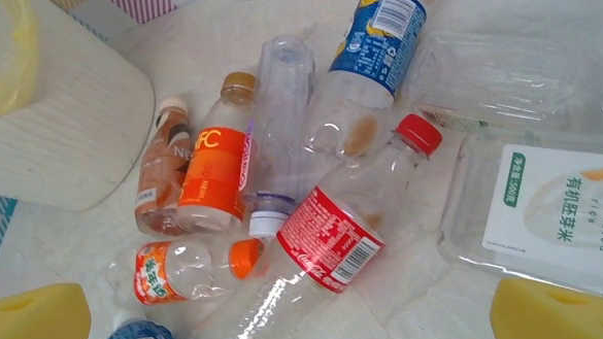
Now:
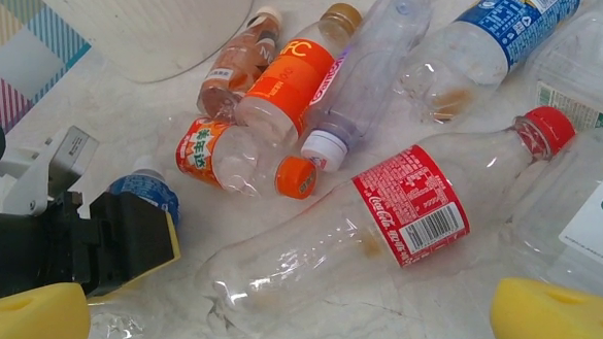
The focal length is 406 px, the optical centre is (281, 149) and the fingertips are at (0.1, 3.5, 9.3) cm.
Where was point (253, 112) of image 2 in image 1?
[190, 221]
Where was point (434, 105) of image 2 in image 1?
[347, 158]
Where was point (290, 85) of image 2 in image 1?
[214, 180]
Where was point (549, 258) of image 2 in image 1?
[485, 266]
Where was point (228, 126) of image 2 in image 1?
[168, 246]
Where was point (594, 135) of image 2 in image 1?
[477, 137]
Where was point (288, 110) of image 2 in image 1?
[221, 206]
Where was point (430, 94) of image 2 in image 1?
[339, 152]
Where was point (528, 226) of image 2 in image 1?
[458, 240]
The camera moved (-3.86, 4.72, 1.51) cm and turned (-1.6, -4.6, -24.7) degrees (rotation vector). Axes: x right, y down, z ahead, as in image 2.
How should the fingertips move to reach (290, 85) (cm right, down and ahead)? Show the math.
In image 1: (214, 180)
Lens distortion: small
Corrected for the turn = (214, 180) rotated by (1.6, 4.6, 24.7) degrees = (242, 145)
Parallax in y = 145 - 85 = 60 px
Pixels from centre = 145 - 149 = -4 px
Depth = (focal length * move down - pixels from centre * move ahead) / parallax = (406 * 4.72 - (-4) * 1.51) / 60 = (1916.32 - (-6.04)) / 60 = 1922.36 / 60 = 32.0 cm
Right of the camera = (x - centre x) * depth / focal length = (290 - 281) * 32.0 / 406 = 0.7 cm
Down from the camera = (y - centre y) * depth / focal length = (85 - 149) * 32.0 / 406 = -5.0 cm
Offset = (right, down, depth) - fingertips = (0.7, -5.0, 32.0) - (0.1, 3.5, 9.3) = (0.6, -8.5, 22.7) cm
Would the fingertips close on that exact spot? no
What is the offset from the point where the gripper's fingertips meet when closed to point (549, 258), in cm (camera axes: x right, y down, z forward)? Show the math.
In image 1: (485, 266)
Lens distortion: small
Corrected for the turn = (485, 266) rotated by (1.6, 4.6, 24.7) degrees = (456, 342)
Parallax in x = 456 - 549 = -93 px
Pixels from centre = 456 - 281 = 175 px
Depth = (focal length * move right - pixels from centre * move ahead) / parallax = (406 * (-3.86) - 175 * 1.51) / (-93) = (-1567.16 - 264.25) / (-93) = -1831.41 / (-93) = 19.7 cm
Right of the camera ~ 13.2 cm
Down from the camera ~ 5.3 cm
Offset = (right, down, depth) - fingertips = (13.2, 5.3, 19.7) - (0.1, 3.5, 9.3) = (13.1, 1.8, 10.4) cm
Would the fingertips close on that exact spot? no
